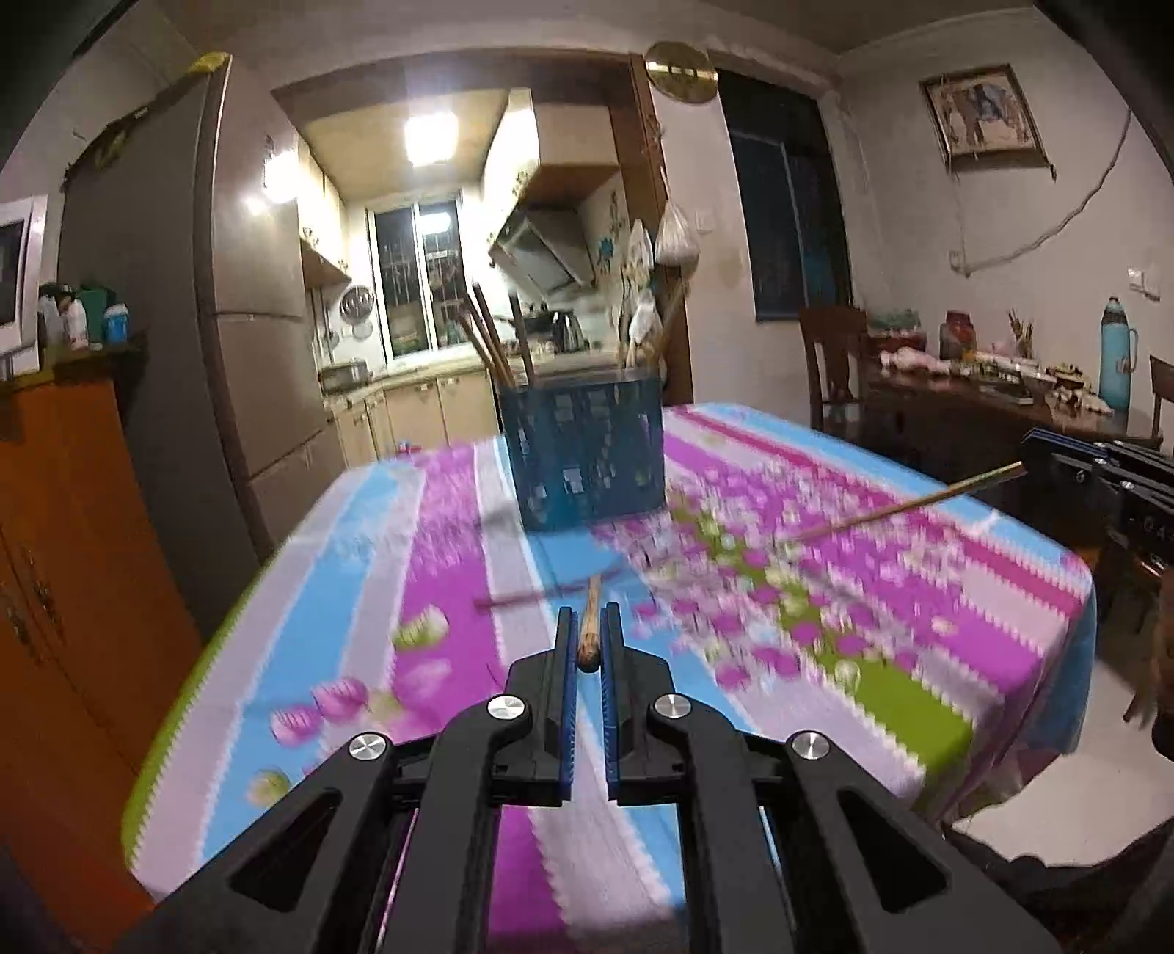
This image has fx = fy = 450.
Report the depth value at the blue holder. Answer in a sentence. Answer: It's 40.5 cm away.
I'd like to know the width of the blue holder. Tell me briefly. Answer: About 14.6 cm across.
